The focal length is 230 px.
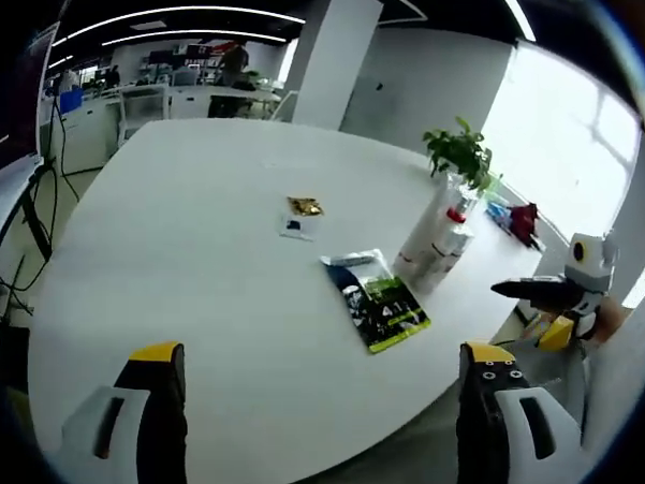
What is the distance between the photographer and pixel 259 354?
20.6cm

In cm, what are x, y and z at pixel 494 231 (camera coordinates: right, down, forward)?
(71.7, -4.7, 75.2)

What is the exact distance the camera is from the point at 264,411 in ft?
0.530

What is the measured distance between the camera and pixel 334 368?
8.47 inches

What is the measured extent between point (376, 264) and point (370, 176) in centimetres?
42.2

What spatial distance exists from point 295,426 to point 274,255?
0.739ft

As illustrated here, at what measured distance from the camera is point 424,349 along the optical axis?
0.259 metres

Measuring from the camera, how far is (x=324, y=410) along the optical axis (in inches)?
6.94

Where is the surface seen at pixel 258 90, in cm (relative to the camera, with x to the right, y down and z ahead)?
(-83.7, -196.9, 239.9)

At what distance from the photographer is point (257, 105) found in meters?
3.186

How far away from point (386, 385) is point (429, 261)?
0.189 m

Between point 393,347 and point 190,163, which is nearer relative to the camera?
point 393,347

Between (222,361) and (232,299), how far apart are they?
0.077 m

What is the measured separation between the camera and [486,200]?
3.919ft

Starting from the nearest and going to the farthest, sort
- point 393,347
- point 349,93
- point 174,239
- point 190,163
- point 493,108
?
point 393,347
point 174,239
point 190,163
point 493,108
point 349,93

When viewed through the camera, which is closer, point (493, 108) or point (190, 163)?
point (190, 163)

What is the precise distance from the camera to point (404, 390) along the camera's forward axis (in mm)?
208

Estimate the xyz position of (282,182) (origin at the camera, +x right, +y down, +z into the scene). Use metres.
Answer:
(-0.089, -0.133, 0.496)

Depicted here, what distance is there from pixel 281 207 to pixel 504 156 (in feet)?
8.126

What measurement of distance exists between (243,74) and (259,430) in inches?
159.80

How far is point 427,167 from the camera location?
1.174 metres

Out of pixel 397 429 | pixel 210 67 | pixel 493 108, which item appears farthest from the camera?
pixel 210 67

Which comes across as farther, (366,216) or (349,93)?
(349,93)
